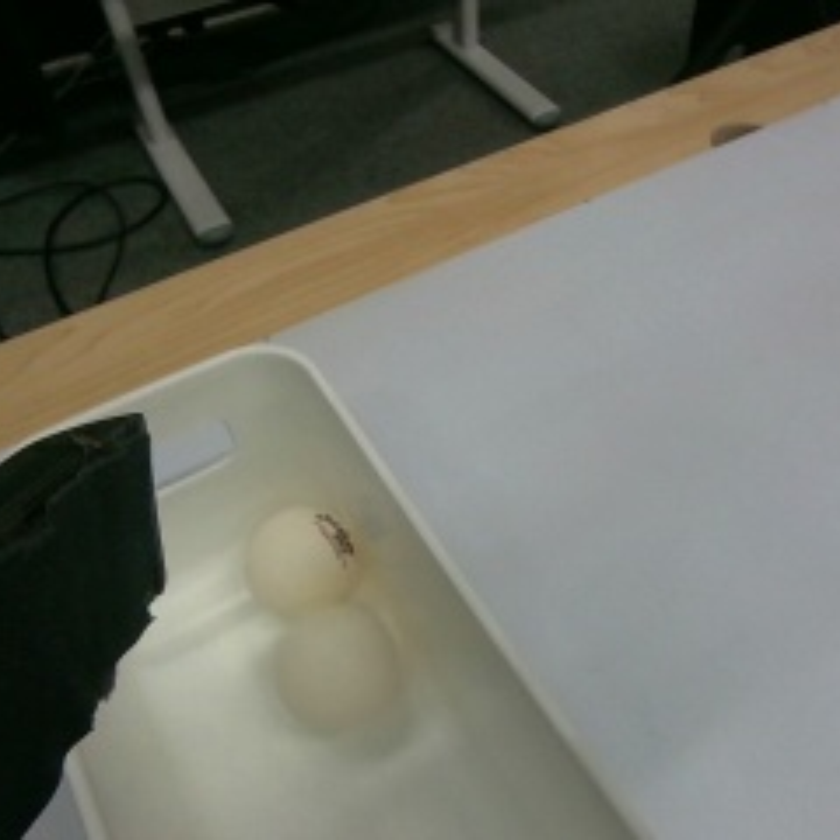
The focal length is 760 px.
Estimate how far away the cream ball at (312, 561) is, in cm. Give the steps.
Real size ≈ 3.7 cm
Endpoints: (246, 561), (358, 561)
Apparent size = 358 - 246 = 112 px
Distance from the camera = focal length × real size / apparent size = 760 × 3.7 / 112 = 25.1 cm
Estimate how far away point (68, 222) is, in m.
1.46
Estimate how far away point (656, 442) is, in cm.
32.8
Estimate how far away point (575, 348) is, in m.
0.36
